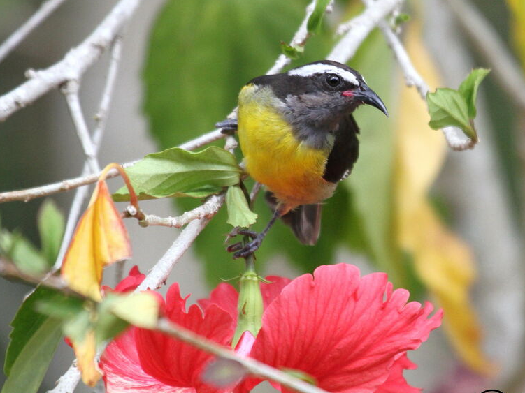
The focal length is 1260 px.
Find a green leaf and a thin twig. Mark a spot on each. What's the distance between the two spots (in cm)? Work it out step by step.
Green leaf: at (373, 167), depth ≈ 47.5 cm
Thin twig: at (96, 144), depth ≈ 35.7 cm
Difference across the image ≈ 8.2 cm
Depth difference = 47.5 - 35.7 = 11.8 cm
Total distance = √(difference across the image² + depth difference²) = √(8.2² + 11.8²) = 14.4 cm
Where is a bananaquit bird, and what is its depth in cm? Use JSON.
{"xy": [299, 141], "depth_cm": 40.8}
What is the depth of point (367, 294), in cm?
29.3
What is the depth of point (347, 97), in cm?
41.9
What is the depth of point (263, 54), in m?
0.499
